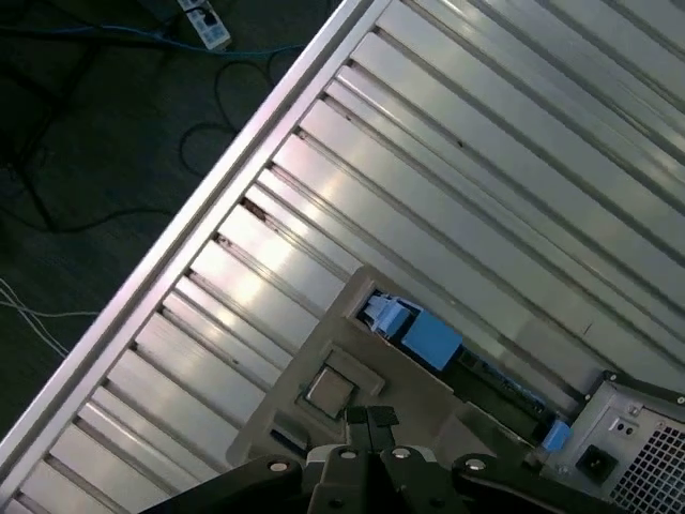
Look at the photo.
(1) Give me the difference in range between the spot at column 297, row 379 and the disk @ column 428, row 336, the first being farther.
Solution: 14.5 cm
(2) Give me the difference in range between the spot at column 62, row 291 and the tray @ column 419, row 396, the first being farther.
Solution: 82.0 cm
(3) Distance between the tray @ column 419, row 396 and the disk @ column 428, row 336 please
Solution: 17.0 cm
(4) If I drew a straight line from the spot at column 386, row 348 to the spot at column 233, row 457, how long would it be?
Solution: 16.1 cm
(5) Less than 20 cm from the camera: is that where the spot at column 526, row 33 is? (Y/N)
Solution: N
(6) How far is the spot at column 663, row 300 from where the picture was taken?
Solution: 38.9 cm
